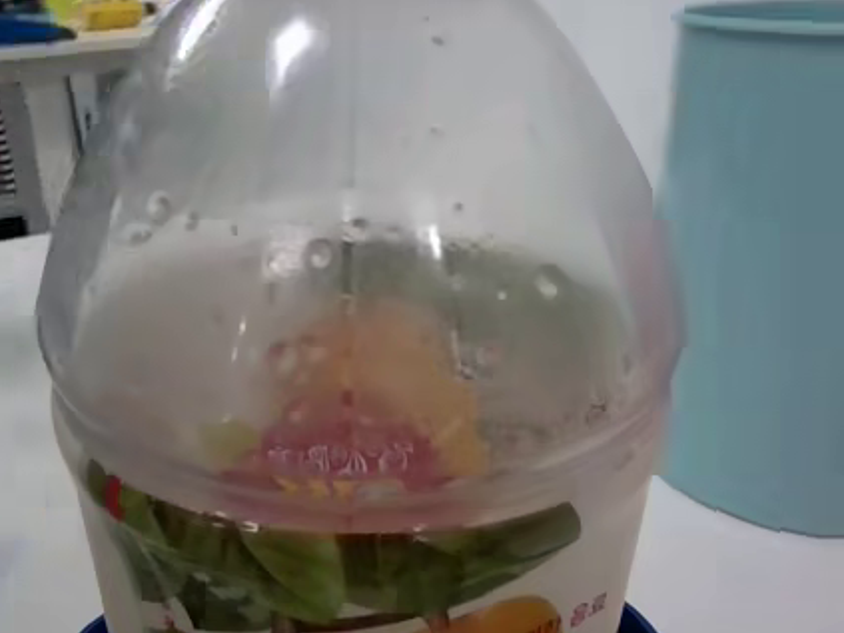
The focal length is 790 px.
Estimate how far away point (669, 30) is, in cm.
53.6
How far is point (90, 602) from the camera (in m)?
0.338
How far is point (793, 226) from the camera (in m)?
0.306
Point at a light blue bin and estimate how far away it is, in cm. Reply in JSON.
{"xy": [753, 194], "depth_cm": 31.3}
